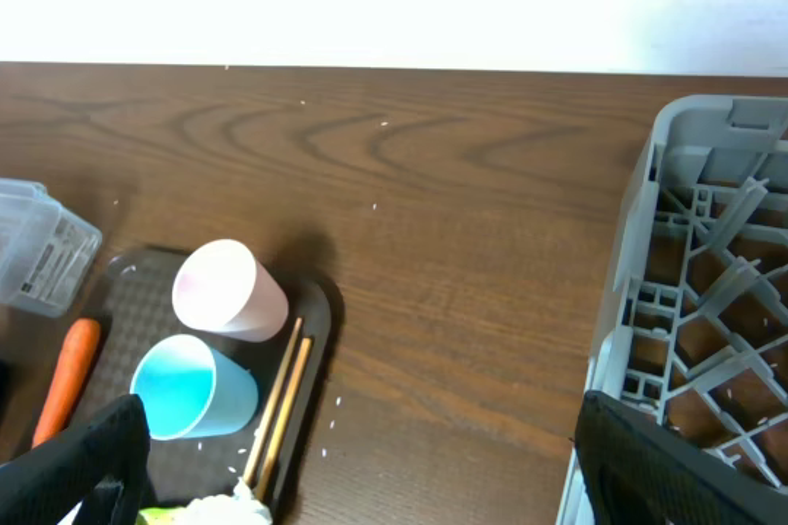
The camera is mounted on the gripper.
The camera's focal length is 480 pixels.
From the wrist camera view, how far is the pink cup at x=229, y=298 from the fingertips?
a: 31.0 cm
b: 48.4 cm
c: 75.5 cm
Answer:
a
From the wrist camera view, how far is the light-blue cup at x=193, y=385 from the fingertips?
a: 34.7 cm
b: 17.7 cm
c: 48.7 cm
d: 24.8 cm
Answer:
a
